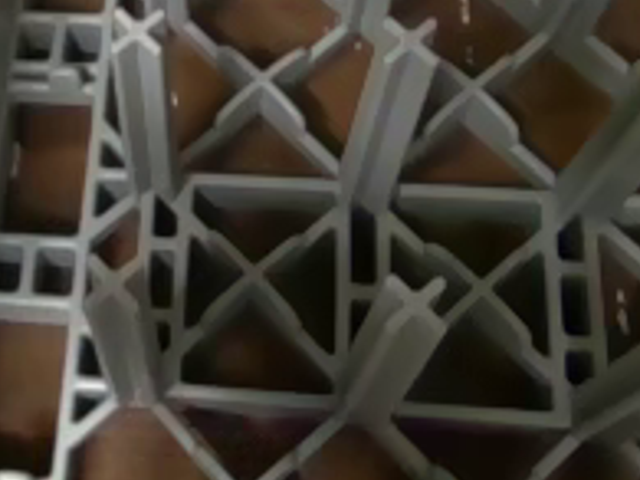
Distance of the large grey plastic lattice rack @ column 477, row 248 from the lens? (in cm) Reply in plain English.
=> Approximately 28.4 centimeters.
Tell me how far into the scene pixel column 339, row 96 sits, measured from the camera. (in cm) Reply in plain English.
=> Roughly 30.0 centimeters from the viewpoint.
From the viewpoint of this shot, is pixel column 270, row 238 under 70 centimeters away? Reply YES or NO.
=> YES
